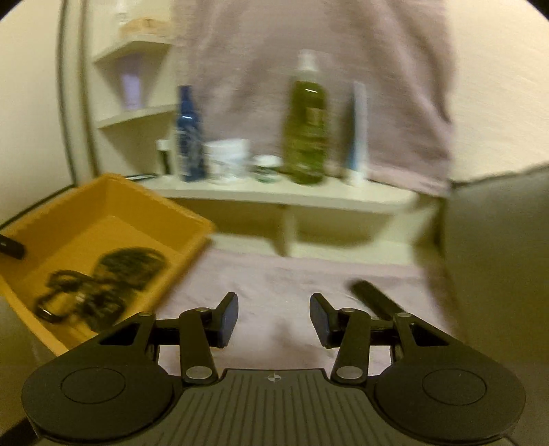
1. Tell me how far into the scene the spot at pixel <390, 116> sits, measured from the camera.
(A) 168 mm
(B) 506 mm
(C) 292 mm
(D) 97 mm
C
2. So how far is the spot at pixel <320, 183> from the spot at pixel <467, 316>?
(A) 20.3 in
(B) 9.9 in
B
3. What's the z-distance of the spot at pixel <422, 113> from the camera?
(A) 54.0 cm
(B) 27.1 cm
B
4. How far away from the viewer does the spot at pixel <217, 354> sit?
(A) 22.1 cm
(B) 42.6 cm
A
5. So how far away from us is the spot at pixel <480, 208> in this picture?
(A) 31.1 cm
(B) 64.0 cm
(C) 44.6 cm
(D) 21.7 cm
D
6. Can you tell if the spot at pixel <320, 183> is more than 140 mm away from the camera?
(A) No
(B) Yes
B
